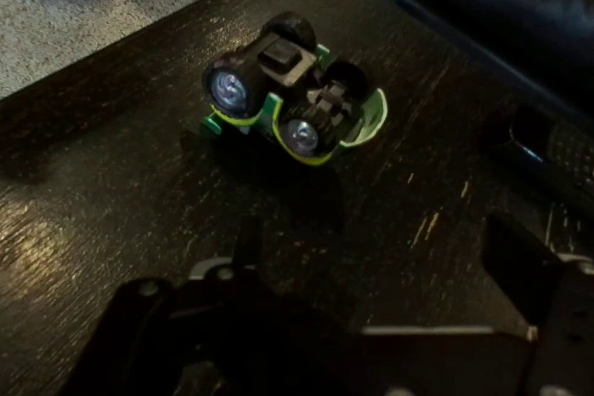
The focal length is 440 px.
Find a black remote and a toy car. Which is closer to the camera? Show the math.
Black remote: pixel (574, 166), depth ~ 29.7 cm
Toy car: pixel (320, 99), depth ~ 20.6 cm
Depths: 20.6 < 29.7
Closer to the camera: toy car
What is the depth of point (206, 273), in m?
0.12
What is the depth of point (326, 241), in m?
0.21
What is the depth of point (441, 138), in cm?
29.0
